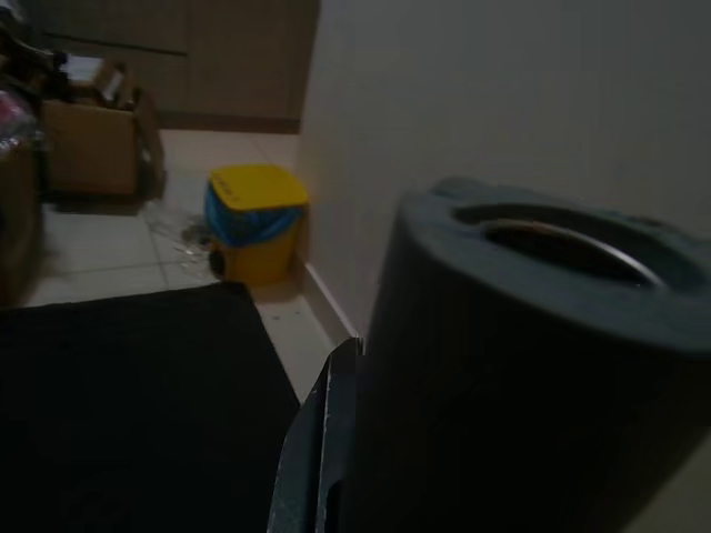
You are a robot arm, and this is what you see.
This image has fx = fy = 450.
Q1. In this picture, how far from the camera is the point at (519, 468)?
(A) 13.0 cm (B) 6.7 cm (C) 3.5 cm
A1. B

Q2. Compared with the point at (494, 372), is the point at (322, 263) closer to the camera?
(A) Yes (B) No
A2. B

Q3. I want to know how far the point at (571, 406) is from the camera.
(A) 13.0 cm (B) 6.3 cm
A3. B

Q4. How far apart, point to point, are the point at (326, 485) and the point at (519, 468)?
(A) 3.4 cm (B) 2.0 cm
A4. A

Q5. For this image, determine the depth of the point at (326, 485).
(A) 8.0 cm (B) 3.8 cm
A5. A

